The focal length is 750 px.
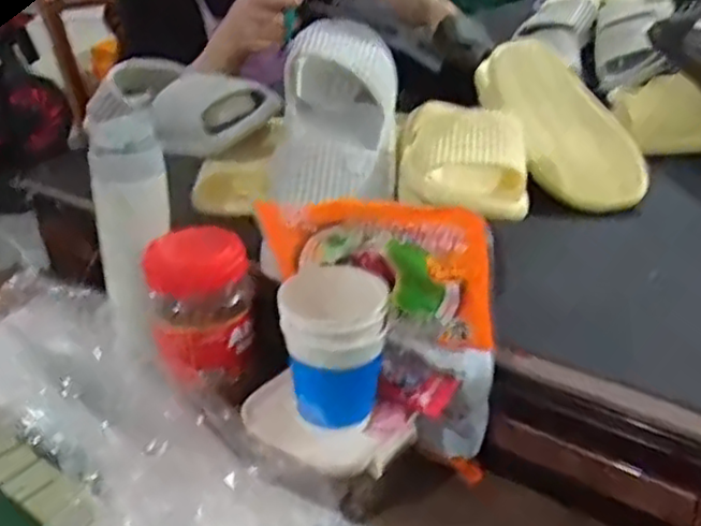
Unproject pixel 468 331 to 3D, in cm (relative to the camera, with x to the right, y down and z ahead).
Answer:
(8.1, 4.7, 51.5)

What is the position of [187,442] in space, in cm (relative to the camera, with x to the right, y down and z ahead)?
(-12.0, 13.2, 55.0)

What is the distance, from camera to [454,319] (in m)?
0.52

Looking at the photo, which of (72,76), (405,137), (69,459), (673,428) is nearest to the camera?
(673,428)

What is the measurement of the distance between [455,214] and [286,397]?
0.606ft

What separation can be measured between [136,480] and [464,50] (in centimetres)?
86.1

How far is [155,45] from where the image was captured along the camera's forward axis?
1371 mm

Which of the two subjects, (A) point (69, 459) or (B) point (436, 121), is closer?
(A) point (69, 459)

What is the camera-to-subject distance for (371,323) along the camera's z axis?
0.48 metres

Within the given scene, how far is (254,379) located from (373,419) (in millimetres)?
200

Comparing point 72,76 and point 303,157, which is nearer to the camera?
point 303,157

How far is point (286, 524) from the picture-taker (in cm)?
49.8

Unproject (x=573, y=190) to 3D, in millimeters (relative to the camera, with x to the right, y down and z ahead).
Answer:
(217, -71, 727)

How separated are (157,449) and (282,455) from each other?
104 millimetres

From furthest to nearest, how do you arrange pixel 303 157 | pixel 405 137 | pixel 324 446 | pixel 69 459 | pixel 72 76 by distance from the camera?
pixel 72 76 > pixel 405 137 > pixel 303 157 > pixel 69 459 > pixel 324 446

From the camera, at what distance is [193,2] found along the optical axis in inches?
48.79

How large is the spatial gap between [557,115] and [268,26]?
367 mm

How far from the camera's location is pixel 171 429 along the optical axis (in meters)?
0.56

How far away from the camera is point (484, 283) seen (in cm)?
48.6

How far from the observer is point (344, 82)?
73.2 centimetres

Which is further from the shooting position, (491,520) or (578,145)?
(578,145)

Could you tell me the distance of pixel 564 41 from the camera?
3.741ft

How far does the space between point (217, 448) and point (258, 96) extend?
42.0 cm
